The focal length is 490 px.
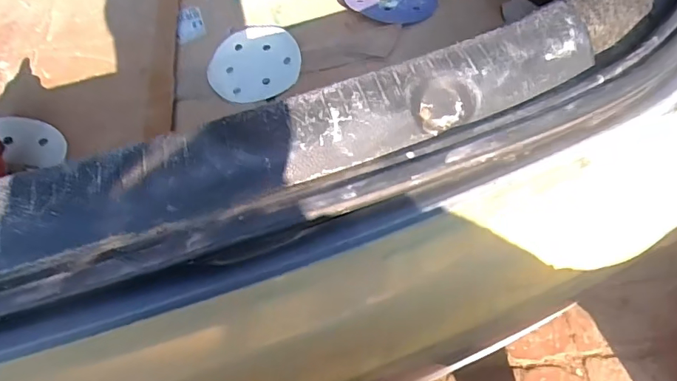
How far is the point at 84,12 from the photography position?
69.1cm

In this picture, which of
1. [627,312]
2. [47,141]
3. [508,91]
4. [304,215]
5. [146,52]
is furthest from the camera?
[627,312]

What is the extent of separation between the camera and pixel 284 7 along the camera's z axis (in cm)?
68.2

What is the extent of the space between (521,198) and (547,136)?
0.04 metres

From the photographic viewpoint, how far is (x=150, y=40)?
2.149ft

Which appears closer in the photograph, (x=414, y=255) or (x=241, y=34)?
(x=414, y=255)

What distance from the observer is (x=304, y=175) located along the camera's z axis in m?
0.30

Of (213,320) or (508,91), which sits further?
(508,91)

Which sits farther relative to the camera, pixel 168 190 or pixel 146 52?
pixel 146 52

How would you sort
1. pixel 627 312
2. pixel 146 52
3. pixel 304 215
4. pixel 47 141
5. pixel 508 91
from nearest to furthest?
pixel 304 215 → pixel 508 91 → pixel 47 141 → pixel 146 52 → pixel 627 312

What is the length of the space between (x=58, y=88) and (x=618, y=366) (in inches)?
38.15

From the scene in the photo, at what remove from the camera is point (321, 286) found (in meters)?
0.29

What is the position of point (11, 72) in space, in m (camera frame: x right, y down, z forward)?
(-0.406, -0.146, 0.611)

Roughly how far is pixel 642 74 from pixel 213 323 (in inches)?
12.04

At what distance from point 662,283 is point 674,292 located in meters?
0.02

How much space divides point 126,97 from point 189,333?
1.328ft

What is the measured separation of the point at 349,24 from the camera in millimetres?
641

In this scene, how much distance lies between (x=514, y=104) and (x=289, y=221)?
169 millimetres

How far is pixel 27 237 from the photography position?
0.28 metres

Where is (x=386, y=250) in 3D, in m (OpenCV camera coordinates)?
(0.029, 0.036, 0.297)

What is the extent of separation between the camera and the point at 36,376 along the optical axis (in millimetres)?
277

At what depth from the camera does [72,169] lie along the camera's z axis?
11.54 inches

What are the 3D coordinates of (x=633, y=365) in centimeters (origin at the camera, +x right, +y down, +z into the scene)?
(51.5, 30.6, 86.0)
